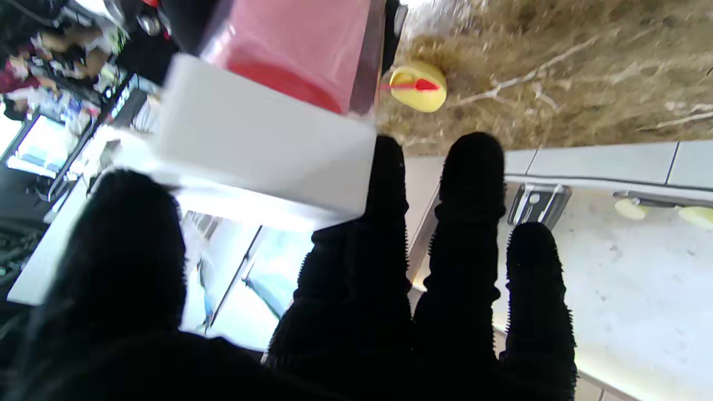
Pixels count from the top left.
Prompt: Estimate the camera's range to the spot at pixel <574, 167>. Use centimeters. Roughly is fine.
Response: 60 cm

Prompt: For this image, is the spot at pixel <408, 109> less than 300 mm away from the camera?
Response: no

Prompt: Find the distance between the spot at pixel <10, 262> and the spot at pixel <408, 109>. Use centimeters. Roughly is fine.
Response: 388 cm

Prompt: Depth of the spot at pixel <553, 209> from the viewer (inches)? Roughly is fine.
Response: 24 in

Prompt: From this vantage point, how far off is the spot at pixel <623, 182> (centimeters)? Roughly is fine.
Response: 54 cm

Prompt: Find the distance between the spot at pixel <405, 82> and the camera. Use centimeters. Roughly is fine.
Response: 49 cm

